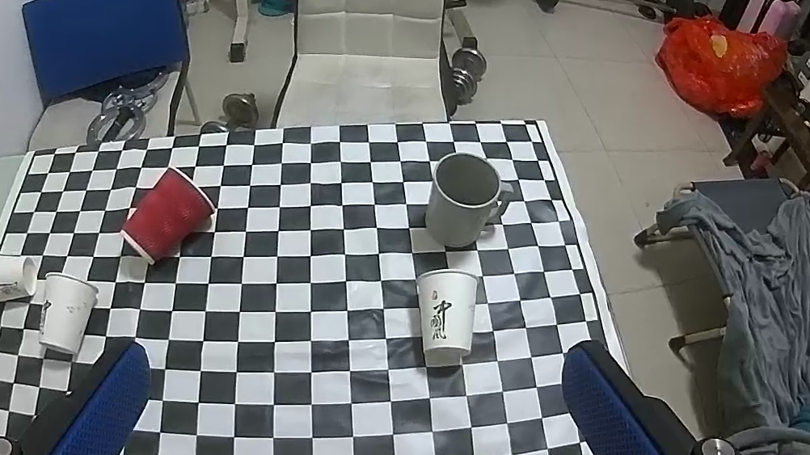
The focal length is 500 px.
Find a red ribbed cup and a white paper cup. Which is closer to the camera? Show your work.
Red ribbed cup: at (167, 212), depth ≈ 59.9 cm
White paper cup: at (0, 277), depth ≈ 53.8 cm
Compare the depths: 53.8 < 59.9
Closer: white paper cup
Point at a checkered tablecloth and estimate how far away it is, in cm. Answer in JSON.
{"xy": [327, 429], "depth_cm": 51.1}
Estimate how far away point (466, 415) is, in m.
0.523
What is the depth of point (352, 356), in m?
0.563
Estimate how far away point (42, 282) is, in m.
0.598
